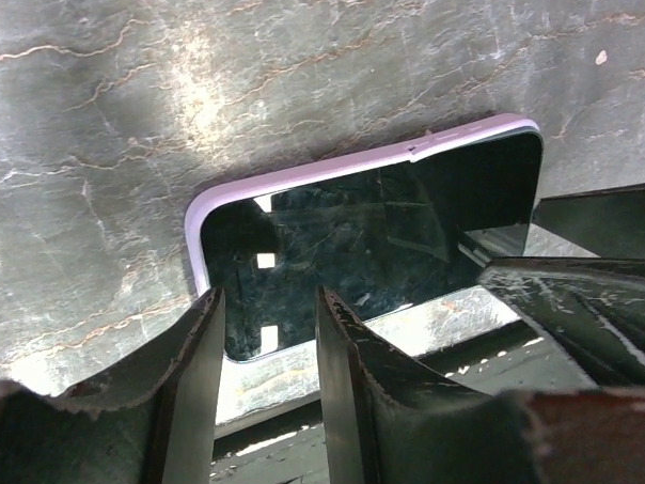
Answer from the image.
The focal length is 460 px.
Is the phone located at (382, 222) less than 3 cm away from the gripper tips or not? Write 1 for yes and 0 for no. 0
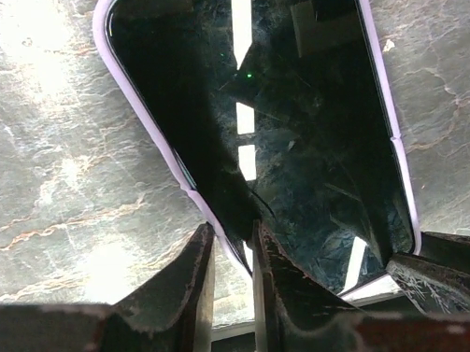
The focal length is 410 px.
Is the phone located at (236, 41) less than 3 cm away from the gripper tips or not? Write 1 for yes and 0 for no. 0
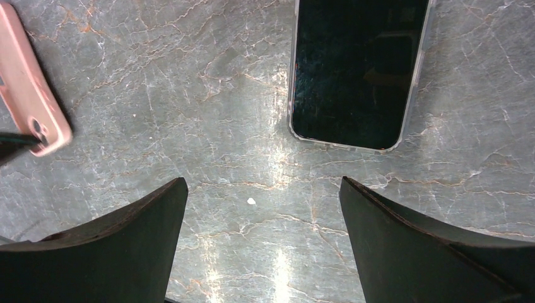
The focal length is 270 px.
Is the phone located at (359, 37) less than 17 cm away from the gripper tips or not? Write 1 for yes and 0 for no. 1
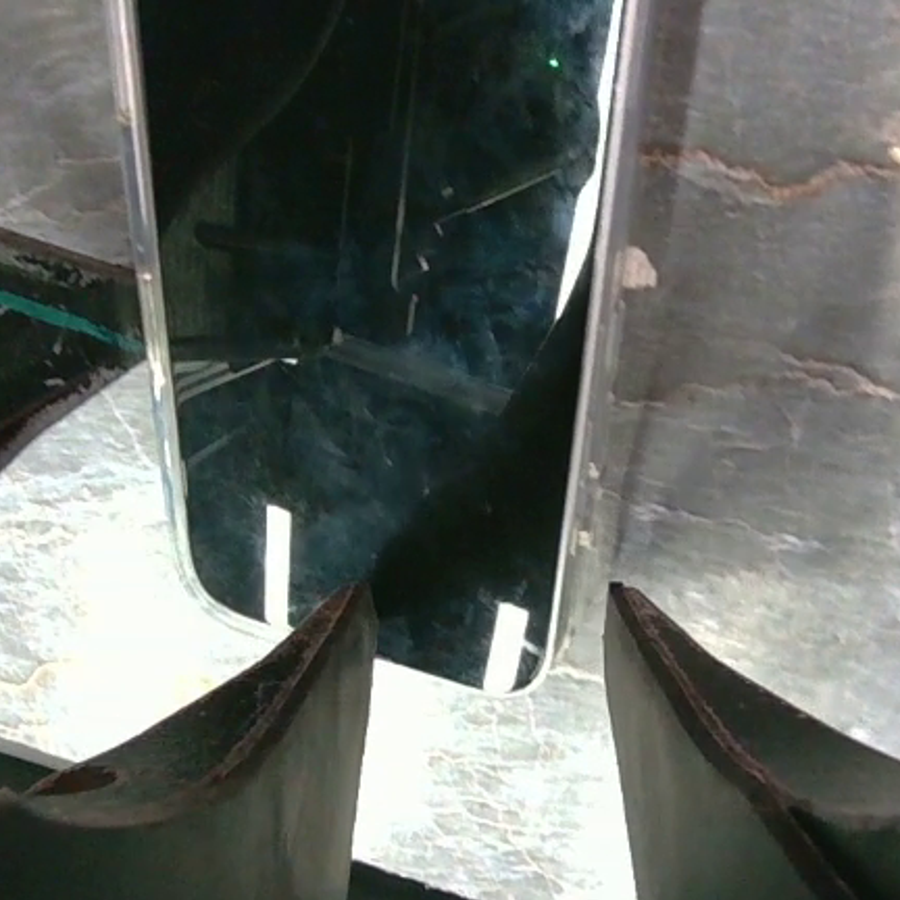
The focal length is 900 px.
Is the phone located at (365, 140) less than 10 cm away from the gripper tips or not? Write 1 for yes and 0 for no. 1
